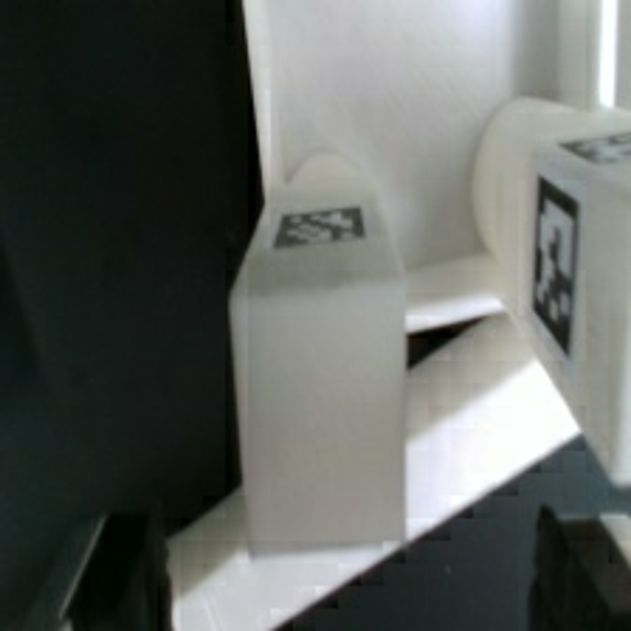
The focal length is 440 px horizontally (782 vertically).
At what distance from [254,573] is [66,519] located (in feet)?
0.30

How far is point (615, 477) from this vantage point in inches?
3.44

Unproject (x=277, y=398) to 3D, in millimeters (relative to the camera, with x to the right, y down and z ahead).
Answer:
(-8, 9, 79)

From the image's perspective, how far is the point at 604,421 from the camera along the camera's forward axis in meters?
0.09

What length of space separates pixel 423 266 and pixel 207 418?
0.300 ft

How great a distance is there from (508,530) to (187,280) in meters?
0.14

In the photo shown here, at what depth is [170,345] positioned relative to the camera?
173 mm

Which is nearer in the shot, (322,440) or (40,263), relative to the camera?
(322,440)

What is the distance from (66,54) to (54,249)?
41mm

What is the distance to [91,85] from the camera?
156 millimetres

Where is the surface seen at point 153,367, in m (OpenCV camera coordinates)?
(-0.065, 0.013, 0.175)

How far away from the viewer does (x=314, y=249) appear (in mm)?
92

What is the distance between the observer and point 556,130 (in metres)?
0.12

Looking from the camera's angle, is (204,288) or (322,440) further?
(204,288)

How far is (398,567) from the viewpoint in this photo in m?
0.19

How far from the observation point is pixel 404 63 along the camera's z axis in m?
0.15

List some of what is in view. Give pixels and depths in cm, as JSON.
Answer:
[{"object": "white block", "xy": [316, 381], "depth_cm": 7.8}]

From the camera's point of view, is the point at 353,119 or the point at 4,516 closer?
the point at 353,119
